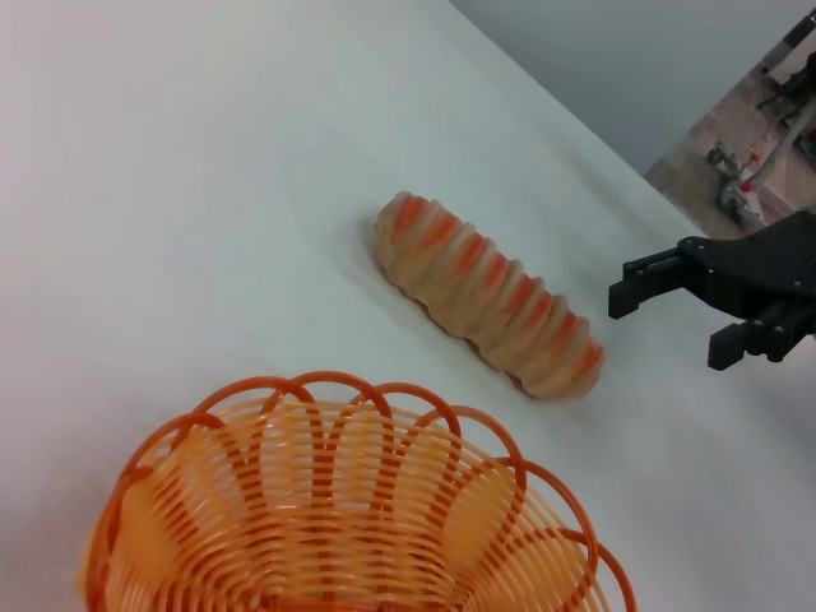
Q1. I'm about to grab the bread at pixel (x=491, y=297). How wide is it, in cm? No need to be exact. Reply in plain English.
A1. Width-wise, the bread at pixel (x=491, y=297) comes in at 5 cm.

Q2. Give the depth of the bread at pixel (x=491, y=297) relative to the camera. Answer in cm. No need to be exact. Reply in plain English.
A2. The bread at pixel (x=491, y=297) sits 37 cm from the camera.

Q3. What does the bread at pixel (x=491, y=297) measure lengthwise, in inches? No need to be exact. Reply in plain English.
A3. The physical length of the bread at pixel (x=491, y=297) comes to roughly 5 in.

